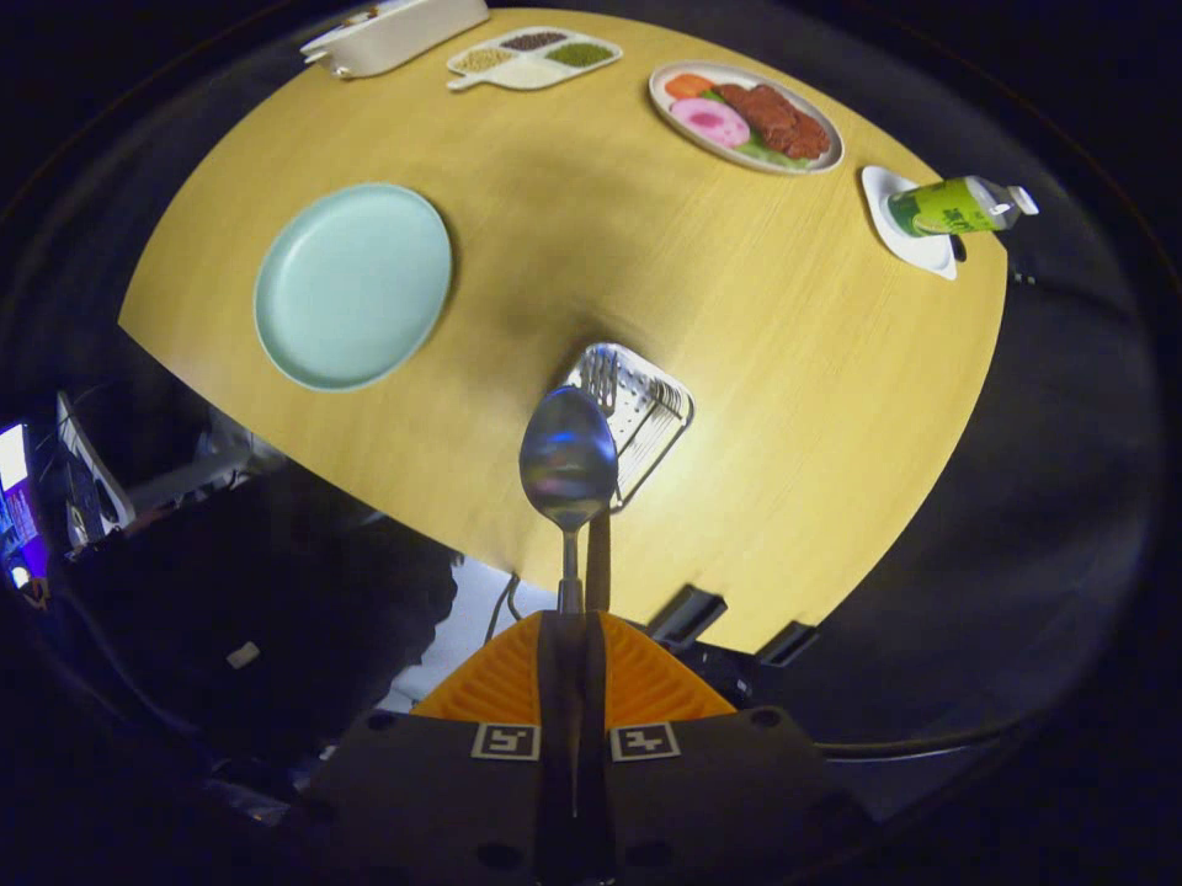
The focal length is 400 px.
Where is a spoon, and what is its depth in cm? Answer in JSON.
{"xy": [563, 463], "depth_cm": 15.3}
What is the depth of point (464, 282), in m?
0.29
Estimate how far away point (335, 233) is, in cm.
25.4
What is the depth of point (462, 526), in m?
0.34
